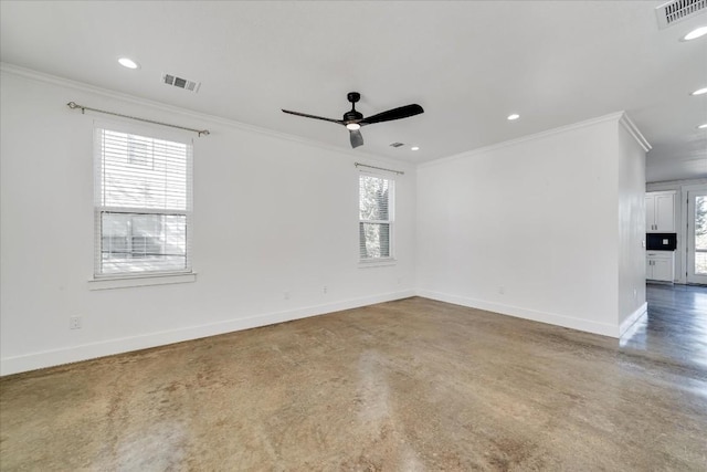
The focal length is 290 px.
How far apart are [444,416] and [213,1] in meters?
3.18

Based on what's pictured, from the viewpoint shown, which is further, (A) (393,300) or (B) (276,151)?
(A) (393,300)

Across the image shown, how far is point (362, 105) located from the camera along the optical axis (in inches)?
131

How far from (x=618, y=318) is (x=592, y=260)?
2.47 feet

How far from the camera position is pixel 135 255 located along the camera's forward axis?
3.27 metres

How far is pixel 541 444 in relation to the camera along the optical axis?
1.77m

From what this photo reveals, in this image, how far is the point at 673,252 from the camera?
24.5ft

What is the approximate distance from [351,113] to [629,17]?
7.07ft

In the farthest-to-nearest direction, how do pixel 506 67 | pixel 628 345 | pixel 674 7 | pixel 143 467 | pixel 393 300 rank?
pixel 393 300, pixel 628 345, pixel 506 67, pixel 674 7, pixel 143 467

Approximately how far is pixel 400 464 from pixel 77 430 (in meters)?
2.06

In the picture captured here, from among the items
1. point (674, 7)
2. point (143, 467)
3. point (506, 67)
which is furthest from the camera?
point (506, 67)

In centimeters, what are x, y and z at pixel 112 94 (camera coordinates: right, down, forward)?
(-255, -150, 311)

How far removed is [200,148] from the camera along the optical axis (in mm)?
3684

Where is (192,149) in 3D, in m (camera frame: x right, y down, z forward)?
(-1.99, -1.06, 3.63)

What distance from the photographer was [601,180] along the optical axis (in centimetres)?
378

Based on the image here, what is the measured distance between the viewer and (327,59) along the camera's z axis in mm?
2494

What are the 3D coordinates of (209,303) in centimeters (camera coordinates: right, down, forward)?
(-183, 85, 372)

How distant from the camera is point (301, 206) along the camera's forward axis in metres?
4.56

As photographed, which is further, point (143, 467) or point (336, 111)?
point (336, 111)

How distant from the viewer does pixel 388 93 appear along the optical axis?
3051 millimetres

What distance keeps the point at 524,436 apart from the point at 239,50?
3.47m

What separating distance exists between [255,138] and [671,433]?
15.8 feet

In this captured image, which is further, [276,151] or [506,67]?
[276,151]
